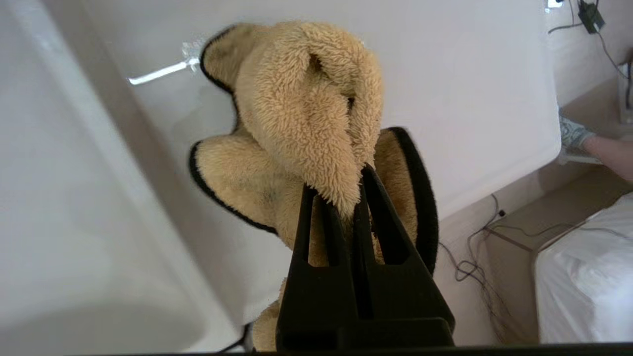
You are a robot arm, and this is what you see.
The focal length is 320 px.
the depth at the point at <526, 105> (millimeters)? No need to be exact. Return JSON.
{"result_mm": 320}

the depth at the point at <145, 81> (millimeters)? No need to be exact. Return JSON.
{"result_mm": 236}

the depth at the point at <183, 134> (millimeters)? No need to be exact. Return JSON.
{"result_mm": 252}

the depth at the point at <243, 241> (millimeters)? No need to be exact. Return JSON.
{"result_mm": 279}

